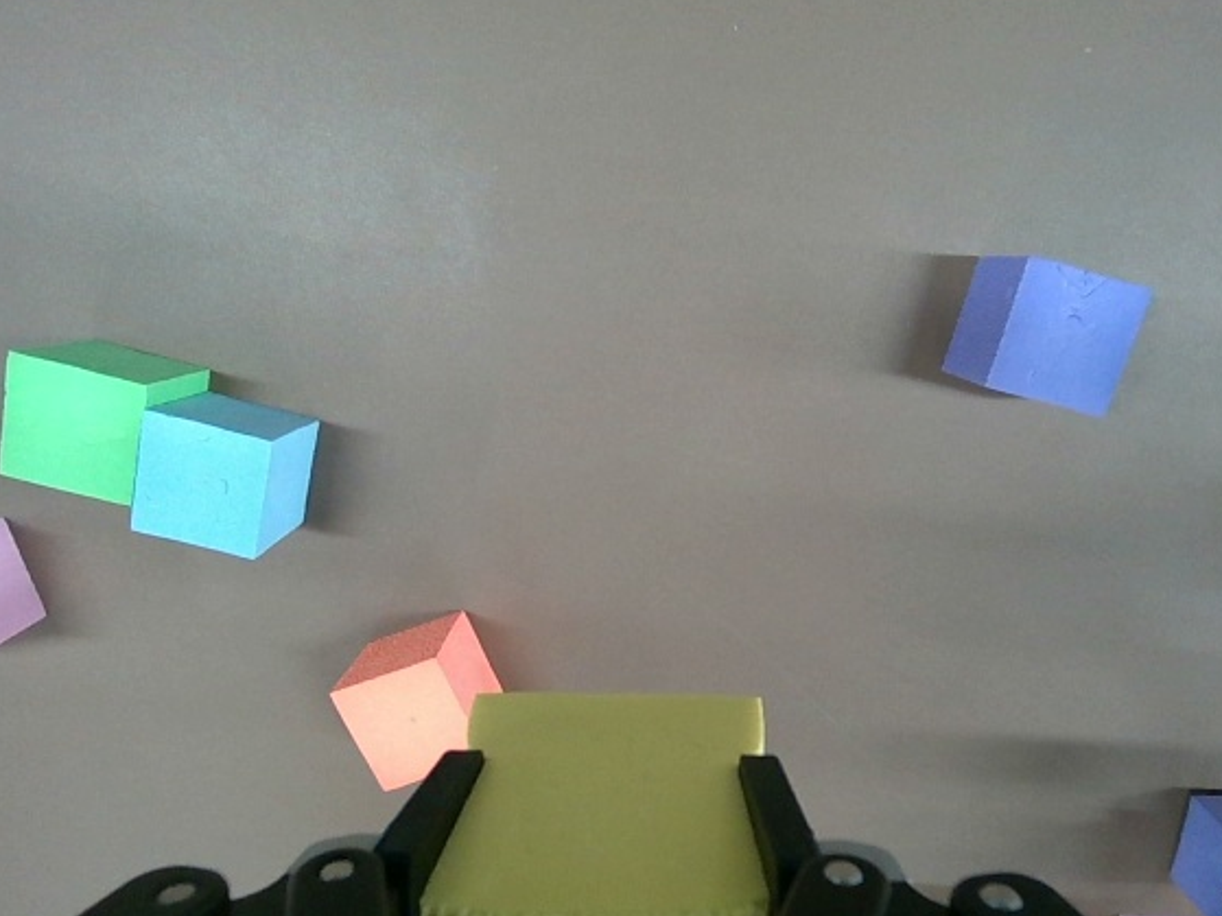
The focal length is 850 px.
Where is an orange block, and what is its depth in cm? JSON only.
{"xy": [405, 694], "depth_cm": 42.3}
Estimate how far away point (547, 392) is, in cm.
44.3
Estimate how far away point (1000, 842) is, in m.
0.53
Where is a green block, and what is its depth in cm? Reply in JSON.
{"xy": [75, 396], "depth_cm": 38.0}
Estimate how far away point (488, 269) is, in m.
0.43
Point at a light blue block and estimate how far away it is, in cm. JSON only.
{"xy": [226, 462], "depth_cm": 38.8}
